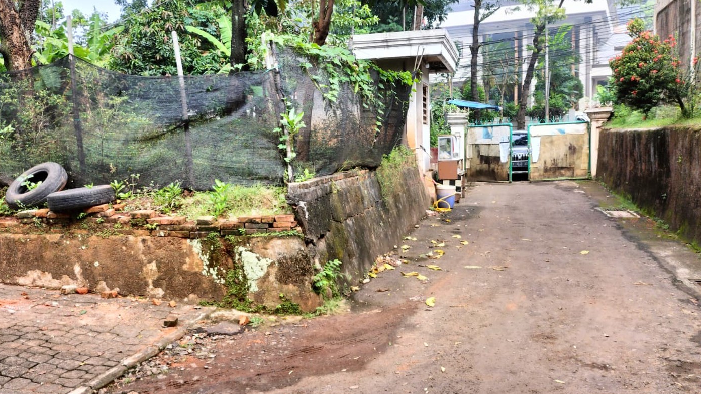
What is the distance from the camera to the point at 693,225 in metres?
9.09

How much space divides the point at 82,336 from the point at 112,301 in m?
0.86

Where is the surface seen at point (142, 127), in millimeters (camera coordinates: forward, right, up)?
(6216, -2349, 784)

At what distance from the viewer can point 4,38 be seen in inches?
300

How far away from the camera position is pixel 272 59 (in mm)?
6030

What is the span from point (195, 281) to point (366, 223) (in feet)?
9.73

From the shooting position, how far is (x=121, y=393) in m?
3.94

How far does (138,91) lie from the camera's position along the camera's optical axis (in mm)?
6211

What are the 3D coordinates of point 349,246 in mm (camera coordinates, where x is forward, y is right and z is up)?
(6972, -10, -617)

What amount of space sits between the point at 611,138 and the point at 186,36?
12.7 m

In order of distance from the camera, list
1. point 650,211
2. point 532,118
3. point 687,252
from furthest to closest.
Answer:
point 532,118
point 650,211
point 687,252

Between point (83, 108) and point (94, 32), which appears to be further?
point (94, 32)

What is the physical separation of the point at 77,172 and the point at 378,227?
13.9 ft

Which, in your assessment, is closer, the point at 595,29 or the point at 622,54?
the point at 622,54

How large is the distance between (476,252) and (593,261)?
5.47 feet

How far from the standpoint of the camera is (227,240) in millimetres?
5557

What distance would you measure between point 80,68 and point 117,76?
41 cm

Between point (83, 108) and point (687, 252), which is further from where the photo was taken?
point (687, 252)

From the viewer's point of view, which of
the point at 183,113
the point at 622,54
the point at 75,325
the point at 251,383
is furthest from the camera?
the point at 622,54

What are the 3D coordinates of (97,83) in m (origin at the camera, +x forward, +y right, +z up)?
(6.17, -2.85, 1.28)

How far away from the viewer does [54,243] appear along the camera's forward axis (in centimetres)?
591

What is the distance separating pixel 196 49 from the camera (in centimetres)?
1092

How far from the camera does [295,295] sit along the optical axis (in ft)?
18.2
